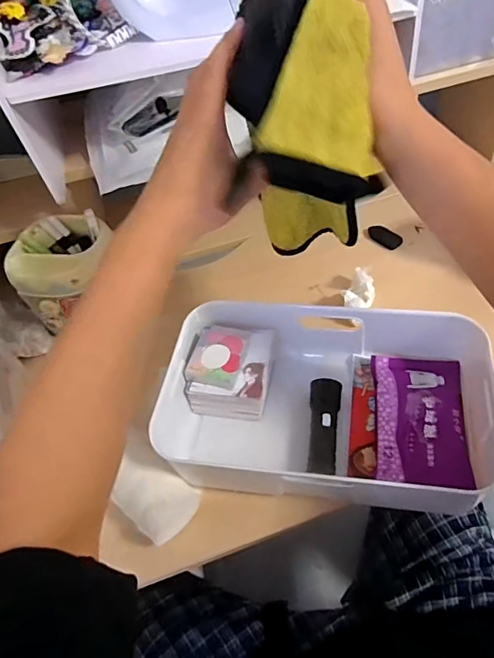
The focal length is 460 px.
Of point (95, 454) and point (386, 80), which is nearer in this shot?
point (386, 80)

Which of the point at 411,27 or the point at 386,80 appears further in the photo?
the point at 411,27

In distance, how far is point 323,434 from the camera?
44.8 centimetres

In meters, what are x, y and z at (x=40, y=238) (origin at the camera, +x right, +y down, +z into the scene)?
(-0.235, -0.106, 0.549)

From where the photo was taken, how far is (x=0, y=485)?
289mm

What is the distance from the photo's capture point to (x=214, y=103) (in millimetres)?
299

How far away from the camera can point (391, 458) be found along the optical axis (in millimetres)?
415

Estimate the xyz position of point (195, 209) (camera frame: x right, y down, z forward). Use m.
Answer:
(-0.033, -0.083, 0.315)

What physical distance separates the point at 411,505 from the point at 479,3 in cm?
56.9

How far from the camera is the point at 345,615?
0.570 meters

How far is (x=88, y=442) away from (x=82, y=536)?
59 millimetres

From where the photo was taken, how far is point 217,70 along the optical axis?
297mm

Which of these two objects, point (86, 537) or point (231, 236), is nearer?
point (86, 537)

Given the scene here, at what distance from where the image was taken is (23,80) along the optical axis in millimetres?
415

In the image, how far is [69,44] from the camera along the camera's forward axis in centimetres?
41.5

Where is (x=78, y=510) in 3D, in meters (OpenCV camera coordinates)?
(-0.102, 0.111, 0.299)

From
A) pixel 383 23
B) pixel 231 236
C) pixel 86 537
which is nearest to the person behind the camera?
pixel 383 23

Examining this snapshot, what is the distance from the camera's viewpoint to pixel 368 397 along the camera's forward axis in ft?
1.567

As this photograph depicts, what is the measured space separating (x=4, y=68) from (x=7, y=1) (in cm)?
8.5

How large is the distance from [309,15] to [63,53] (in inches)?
10.40

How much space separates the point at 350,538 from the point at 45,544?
777 millimetres

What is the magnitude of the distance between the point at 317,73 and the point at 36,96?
0.295 m

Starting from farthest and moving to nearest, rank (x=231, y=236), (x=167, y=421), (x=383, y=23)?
(x=231, y=236) > (x=167, y=421) > (x=383, y=23)
